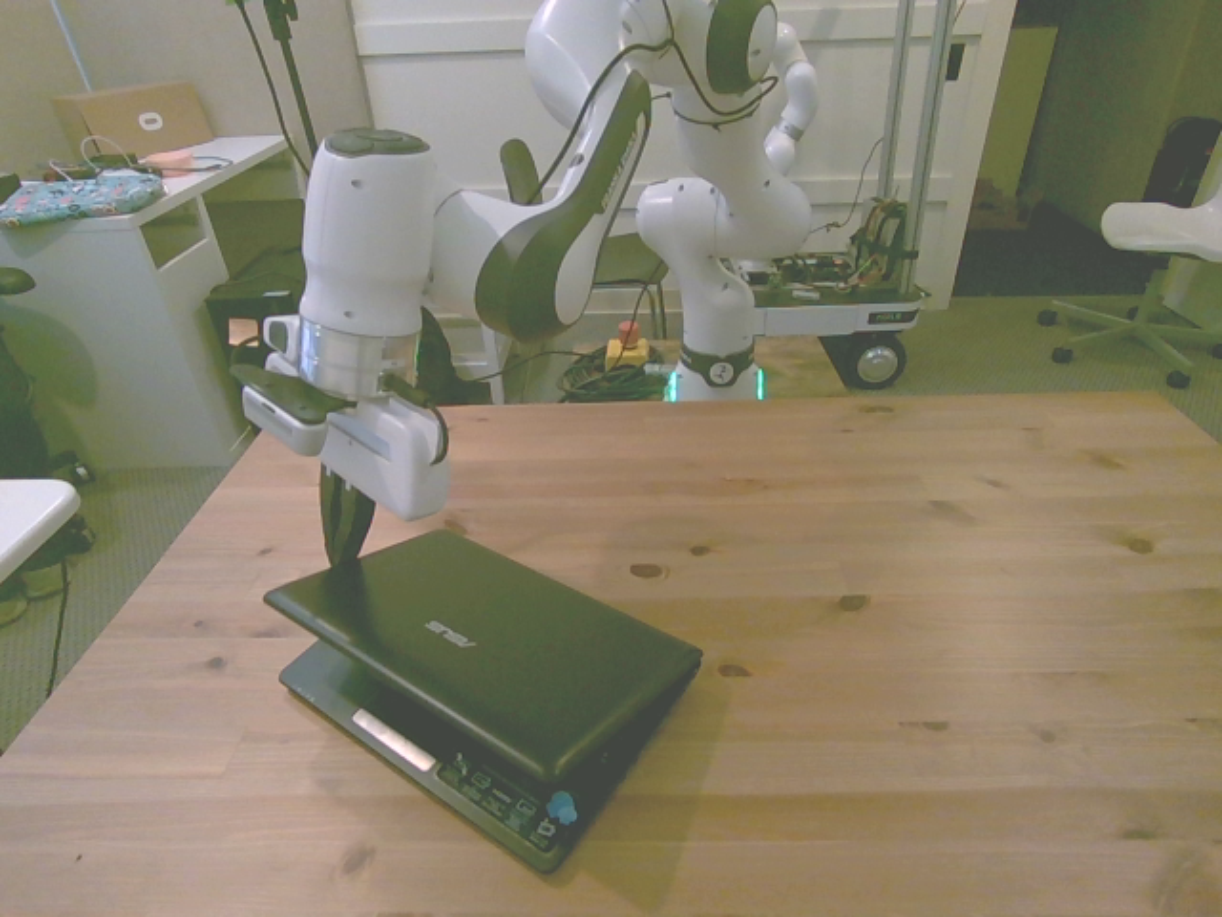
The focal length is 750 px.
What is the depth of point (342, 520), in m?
0.610
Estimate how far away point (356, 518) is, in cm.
61.4
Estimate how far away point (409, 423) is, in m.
0.528
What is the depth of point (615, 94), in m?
0.600
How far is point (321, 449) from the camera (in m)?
0.595
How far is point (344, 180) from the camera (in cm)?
48.1
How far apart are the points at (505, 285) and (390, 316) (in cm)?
8.3
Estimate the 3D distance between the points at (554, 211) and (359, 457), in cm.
23.5
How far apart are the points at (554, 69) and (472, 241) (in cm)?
19.2
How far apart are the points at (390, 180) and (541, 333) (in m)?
0.148
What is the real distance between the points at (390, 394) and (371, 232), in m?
0.117
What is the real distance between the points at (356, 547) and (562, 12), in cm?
47.9
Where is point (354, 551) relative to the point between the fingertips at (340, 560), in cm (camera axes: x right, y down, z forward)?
1.4, -0.9, -0.8
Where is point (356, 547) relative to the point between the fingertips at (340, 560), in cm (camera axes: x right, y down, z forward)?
1.6, -1.3, -0.9
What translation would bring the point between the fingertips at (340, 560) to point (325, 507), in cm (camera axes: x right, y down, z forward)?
-0.5, -4.7, -2.2
